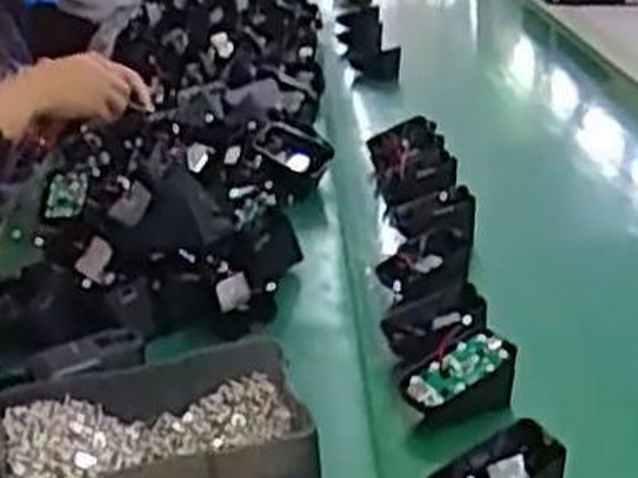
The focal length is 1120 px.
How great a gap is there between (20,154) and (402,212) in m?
0.471

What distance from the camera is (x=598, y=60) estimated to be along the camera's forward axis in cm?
154.0

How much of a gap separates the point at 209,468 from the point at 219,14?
3.035ft

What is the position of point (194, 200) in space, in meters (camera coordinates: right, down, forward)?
(-0.090, -0.028, 0.836)

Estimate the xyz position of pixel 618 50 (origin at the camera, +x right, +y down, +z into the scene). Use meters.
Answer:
(0.419, -0.264, 1.546)

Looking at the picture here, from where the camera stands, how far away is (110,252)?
0.787m

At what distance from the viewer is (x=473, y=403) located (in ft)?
2.123

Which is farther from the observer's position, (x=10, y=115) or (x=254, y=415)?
(x=10, y=115)

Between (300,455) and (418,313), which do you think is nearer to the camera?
(300,455)

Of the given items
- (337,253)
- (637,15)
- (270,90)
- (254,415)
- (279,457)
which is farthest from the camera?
(637,15)

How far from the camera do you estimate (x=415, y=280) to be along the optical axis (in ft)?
2.655

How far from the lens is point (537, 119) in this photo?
173.3 cm

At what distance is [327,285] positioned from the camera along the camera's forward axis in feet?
2.745

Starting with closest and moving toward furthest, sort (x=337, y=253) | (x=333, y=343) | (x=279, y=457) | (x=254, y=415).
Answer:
(x=279, y=457) < (x=254, y=415) < (x=333, y=343) < (x=337, y=253)

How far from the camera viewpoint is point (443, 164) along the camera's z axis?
39.87 inches

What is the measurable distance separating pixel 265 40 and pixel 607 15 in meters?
0.773

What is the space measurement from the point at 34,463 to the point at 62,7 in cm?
171.5

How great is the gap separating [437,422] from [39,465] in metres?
0.220

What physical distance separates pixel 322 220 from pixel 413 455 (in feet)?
1.324

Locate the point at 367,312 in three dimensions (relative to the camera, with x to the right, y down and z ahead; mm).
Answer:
(35, 53, 804)

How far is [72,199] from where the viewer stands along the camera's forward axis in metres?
0.973

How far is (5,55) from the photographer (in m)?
1.214

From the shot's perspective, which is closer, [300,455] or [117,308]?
[300,455]
